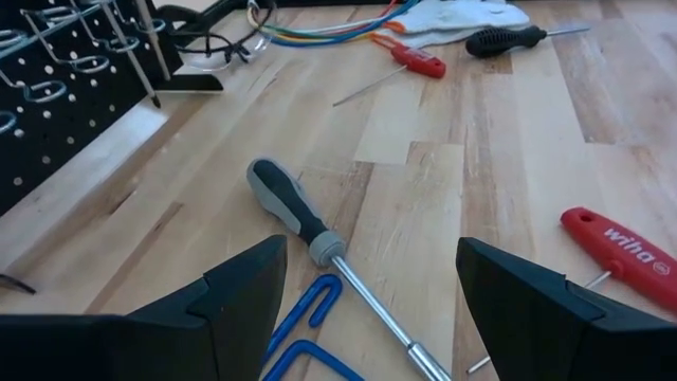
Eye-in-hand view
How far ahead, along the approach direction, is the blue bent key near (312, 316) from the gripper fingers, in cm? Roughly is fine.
About 6cm.

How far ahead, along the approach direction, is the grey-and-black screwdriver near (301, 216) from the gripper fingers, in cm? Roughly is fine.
About 11cm.

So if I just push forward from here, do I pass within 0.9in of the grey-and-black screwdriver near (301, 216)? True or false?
False.

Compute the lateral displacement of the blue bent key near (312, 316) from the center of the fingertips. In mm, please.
27mm to the left.

